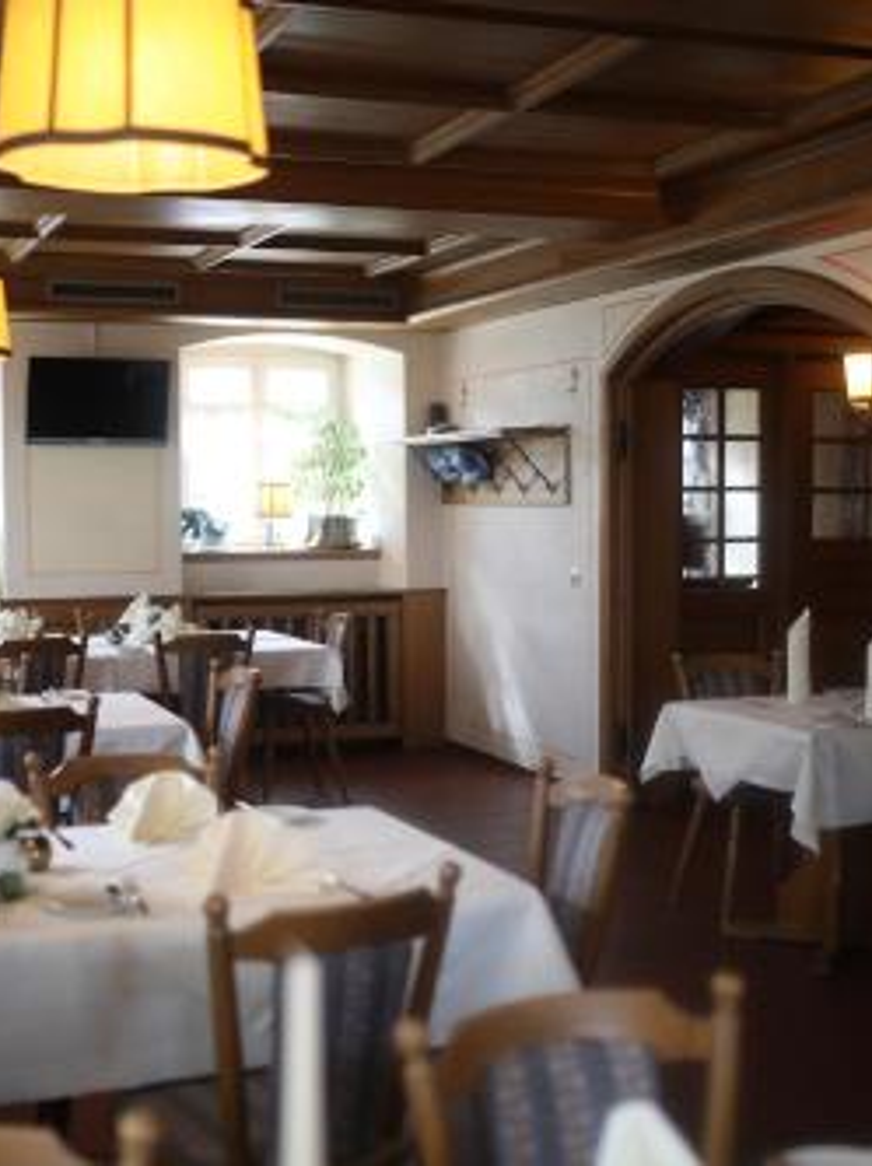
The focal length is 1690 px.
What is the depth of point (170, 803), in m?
3.797
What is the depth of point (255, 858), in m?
3.410
